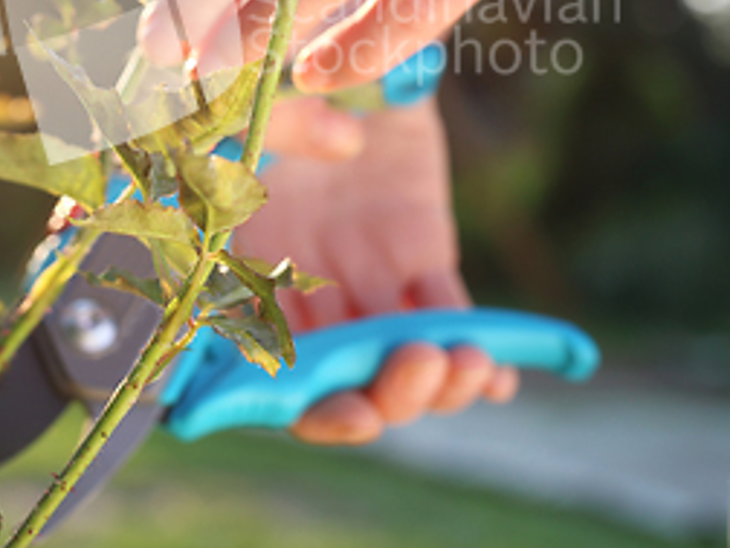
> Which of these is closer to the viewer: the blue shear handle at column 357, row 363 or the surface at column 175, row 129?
It looks like the surface at column 175, row 129 is nearer.
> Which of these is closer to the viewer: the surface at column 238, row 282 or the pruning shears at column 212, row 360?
It looks like the surface at column 238, row 282 is nearer.
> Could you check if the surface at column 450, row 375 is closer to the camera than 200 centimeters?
Yes.
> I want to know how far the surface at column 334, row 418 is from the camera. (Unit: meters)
The camera is 0.642 meters from the surface at column 334, row 418.
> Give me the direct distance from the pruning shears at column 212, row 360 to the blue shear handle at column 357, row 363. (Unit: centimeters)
Straight line: 6.5 centimeters.
